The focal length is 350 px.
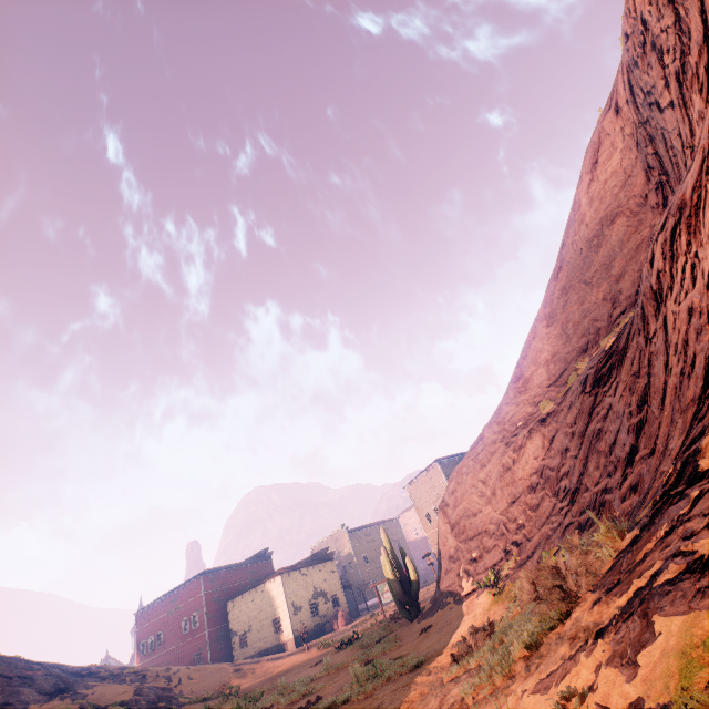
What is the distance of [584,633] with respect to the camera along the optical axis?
3076 mm

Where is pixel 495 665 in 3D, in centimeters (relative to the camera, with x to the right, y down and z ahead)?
(169, 373, 425)

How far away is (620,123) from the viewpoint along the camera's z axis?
11383 mm

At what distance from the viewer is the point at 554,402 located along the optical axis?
12750 mm

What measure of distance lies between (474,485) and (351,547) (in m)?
50.6

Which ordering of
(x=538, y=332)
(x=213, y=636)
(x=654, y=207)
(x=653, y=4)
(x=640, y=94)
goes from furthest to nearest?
(x=213, y=636) → (x=538, y=332) → (x=654, y=207) → (x=640, y=94) → (x=653, y=4)

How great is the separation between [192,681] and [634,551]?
116 feet

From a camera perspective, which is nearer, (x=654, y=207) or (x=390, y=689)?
(x=390, y=689)

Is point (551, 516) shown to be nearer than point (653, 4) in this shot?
No

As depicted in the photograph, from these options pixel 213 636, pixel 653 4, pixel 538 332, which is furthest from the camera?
pixel 213 636

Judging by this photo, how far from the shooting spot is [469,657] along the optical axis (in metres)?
6.48

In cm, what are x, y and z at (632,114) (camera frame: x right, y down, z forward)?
(827, -715, 1056)

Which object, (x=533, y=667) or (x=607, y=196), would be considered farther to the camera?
(x=607, y=196)

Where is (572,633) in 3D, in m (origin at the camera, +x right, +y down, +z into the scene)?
(2.07, 2.65, 3.37)

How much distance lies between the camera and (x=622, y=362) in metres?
7.85

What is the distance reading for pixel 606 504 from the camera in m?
6.96

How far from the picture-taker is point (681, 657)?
1.89 metres

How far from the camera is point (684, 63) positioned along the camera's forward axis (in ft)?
22.2

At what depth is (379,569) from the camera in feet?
196

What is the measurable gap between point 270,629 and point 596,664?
48.1 m

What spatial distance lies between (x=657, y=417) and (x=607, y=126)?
11665mm

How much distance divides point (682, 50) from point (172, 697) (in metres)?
36.2

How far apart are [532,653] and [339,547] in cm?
6618
